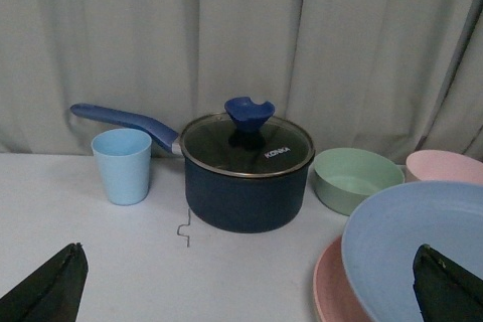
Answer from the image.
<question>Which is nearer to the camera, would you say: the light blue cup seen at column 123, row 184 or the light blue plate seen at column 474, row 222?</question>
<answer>The light blue plate sits closer.</answer>
